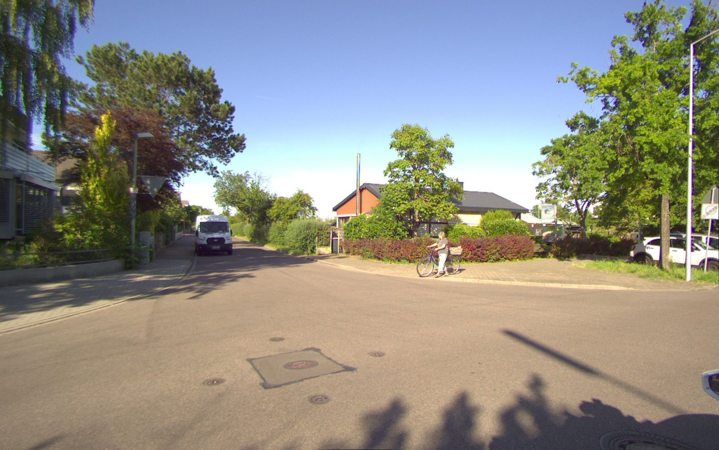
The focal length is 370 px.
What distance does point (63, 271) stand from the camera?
32.5 ft

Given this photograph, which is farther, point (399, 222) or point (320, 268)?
point (399, 222)

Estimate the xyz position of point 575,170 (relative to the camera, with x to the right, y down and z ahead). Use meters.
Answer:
(8.85, -2.28, 15.35)

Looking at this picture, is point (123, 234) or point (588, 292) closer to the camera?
point (588, 292)

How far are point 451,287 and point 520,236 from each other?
445 inches

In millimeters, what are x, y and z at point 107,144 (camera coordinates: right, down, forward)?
(-9565, -2999, 13833)

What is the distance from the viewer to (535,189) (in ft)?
108

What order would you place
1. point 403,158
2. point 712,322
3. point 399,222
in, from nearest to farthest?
point 712,322
point 399,222
point 403,158

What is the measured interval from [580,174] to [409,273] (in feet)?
26.7

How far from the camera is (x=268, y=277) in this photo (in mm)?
11045

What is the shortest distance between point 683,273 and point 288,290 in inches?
561

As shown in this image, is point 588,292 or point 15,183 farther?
point 15,183

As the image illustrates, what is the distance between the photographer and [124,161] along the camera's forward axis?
15.6 metres

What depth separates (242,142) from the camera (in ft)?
98.2

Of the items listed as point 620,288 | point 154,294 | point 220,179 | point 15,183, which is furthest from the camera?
point 220,179

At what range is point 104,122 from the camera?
13.6 m

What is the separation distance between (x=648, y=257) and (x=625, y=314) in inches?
549

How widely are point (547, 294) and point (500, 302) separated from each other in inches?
85.2

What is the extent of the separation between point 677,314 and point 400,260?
10.9 metres

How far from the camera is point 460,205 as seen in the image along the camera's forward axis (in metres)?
27.1

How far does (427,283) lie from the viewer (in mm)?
10768

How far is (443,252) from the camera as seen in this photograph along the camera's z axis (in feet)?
43.4

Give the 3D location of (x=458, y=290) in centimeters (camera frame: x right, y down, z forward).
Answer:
(248, 155, 946)
